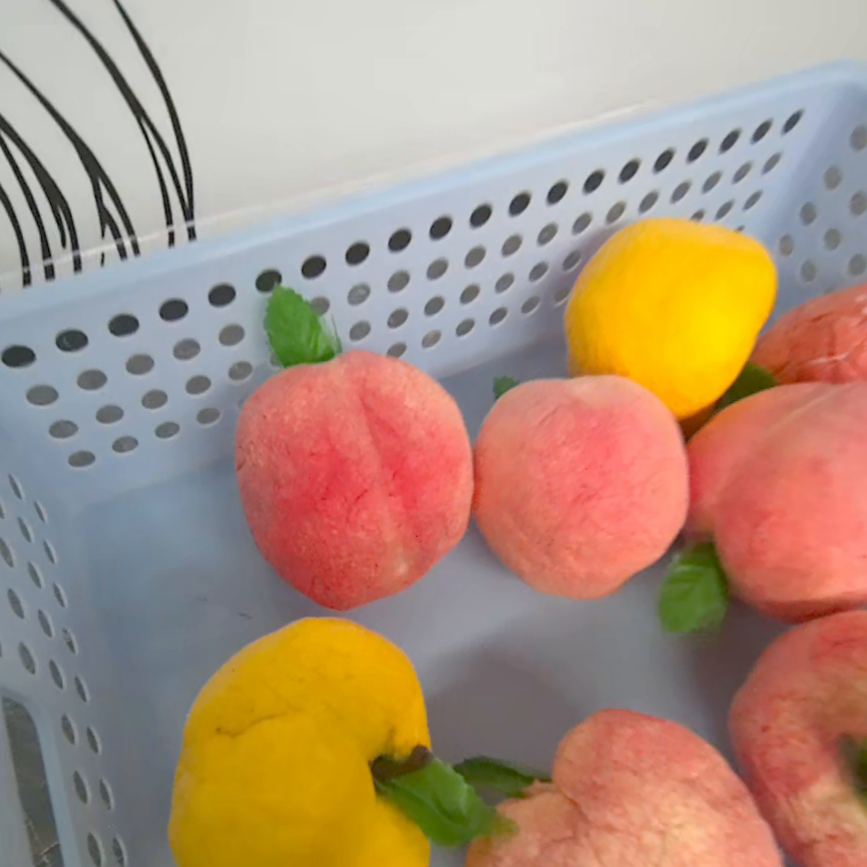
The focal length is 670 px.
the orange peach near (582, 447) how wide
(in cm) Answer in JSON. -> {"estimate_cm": 6.1}
